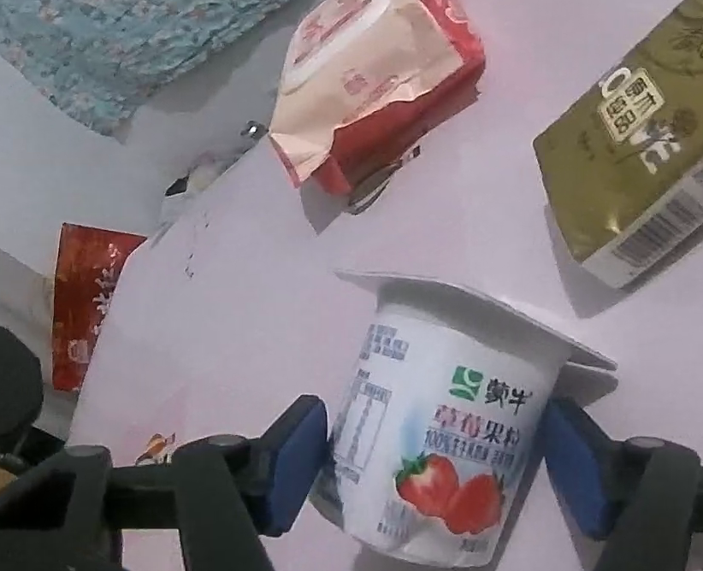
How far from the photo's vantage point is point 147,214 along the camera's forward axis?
1.802m

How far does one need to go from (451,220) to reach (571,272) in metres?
0.071

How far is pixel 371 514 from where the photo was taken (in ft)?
0.394

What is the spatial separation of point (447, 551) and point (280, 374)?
0.178 metres

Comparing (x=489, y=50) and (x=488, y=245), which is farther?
(x=489, y=50)

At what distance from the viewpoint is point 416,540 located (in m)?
0.118

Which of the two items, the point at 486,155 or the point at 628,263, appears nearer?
the point at 628,263

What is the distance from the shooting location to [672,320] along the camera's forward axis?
0.143m

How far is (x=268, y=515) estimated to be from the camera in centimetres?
9.8

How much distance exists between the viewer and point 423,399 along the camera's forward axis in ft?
0.394

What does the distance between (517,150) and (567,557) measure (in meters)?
0.155

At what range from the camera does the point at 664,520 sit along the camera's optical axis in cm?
6.9

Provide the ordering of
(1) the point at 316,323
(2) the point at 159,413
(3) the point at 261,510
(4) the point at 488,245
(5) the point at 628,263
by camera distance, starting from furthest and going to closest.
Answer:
(2) the point at 159,413 > (1) the point at 316,323 > (4) the point at 488,245 > (5) the point at 628,263 > (3) the point at 261,510

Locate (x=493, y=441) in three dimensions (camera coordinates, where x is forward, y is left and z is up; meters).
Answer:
(0.120, -0.027, -0.031)

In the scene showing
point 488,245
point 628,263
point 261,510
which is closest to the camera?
point 261,510

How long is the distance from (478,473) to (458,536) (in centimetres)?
1.4

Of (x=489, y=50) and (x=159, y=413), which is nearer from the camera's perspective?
(x=489, y=50)

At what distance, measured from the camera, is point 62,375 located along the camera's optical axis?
133.2cm

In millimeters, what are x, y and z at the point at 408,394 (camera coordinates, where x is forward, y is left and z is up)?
(121, -11, -21)

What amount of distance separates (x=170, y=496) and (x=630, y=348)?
115mm

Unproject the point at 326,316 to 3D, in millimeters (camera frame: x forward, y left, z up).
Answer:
(283, 11, -14)

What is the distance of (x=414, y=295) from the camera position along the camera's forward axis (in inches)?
4.91

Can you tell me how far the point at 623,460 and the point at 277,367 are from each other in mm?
220
